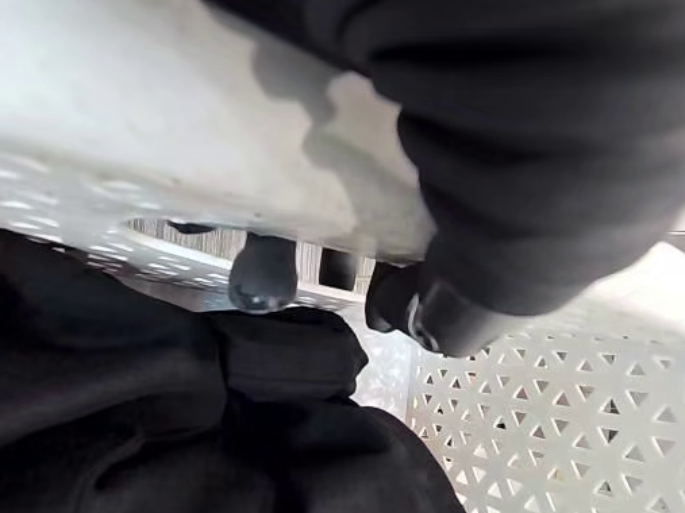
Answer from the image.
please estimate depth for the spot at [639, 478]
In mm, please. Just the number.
146
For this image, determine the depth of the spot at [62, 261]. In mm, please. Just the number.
90
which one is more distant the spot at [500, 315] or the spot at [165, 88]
spot at [500, 315]
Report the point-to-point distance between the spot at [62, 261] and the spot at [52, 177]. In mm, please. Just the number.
40
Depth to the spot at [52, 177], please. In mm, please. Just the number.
58
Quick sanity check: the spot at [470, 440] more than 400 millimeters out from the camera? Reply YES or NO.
NO.
